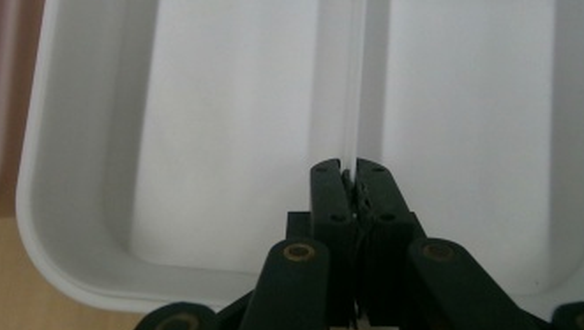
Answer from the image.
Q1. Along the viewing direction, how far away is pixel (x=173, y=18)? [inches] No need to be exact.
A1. 8

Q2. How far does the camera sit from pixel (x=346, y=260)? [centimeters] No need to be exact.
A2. 8

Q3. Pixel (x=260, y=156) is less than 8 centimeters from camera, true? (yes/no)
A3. No

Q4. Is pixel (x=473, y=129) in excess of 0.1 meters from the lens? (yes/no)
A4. Yes

